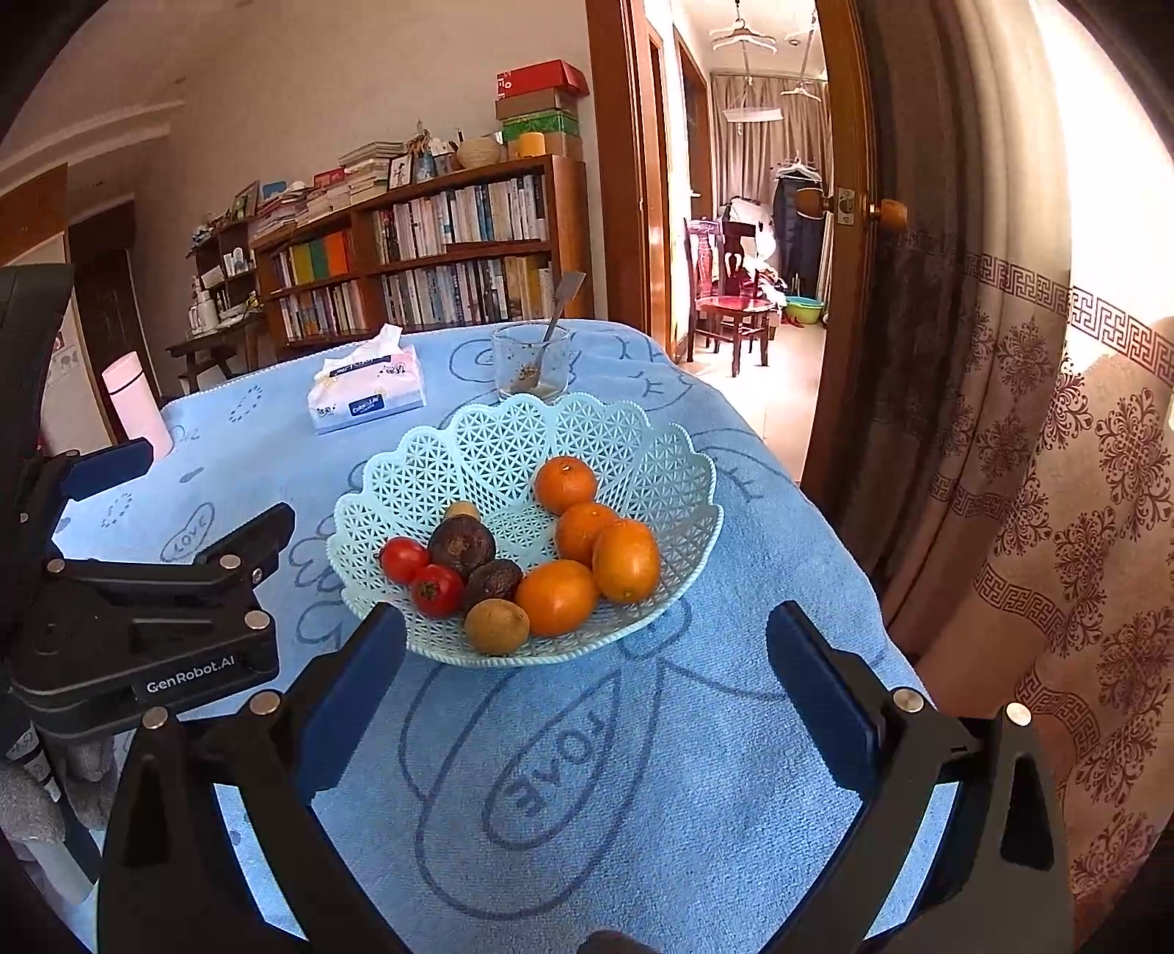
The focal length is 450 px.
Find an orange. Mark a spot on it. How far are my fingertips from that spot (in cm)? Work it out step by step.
Where the fingertips would meet: pixel (585, 605), depth ≈ 12.9 cm
Orange: pixel (564, 481), depth ≈ 28.0 cm
Ahead = object depth - fingertip depth = 28.0 - 12.9 = 15.1 cm
Right of the fingertips ≈ -1.2 cm
Down from the fingertips ≈ -3.6 cm
Straight-line distance = sqrt(ahead^2 + right^2 + down^2) = sqrt(15.1^2 + (-1.2)^2 + (-3.6)^2) = 15.6 cm
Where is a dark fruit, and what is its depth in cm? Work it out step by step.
Position in the image: (495, 581)
Opposite edges: (466, 588), (523, 574)
Span in the image = sqrt((523 - 466)^2 + (588 - 574)^2) = 59 px
True span ≈ 2.9 cm
Distance = focal length * true span / span in the image = 450 * 2.9 / 59 = 22.1 cm
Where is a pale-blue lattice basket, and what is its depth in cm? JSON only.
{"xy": [486, 455], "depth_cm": 32.1}
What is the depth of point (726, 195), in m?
4.035
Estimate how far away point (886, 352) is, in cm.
79.3
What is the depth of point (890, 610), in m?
0.804
